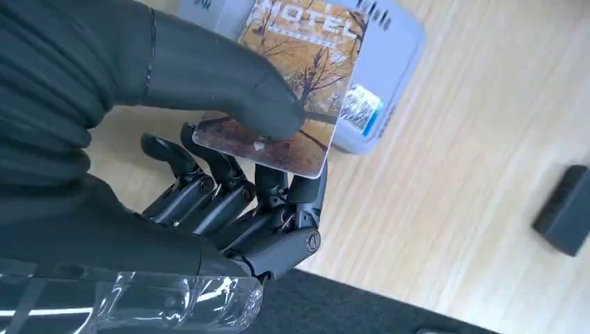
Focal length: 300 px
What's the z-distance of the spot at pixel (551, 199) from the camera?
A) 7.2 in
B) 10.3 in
B) 10.3 in
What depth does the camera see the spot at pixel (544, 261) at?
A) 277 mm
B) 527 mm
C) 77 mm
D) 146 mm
A) 277 mm
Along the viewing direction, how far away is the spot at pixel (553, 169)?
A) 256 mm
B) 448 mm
A) 256 mm
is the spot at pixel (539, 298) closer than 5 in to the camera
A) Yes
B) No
B) No
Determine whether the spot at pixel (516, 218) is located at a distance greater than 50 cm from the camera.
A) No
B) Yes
A) No
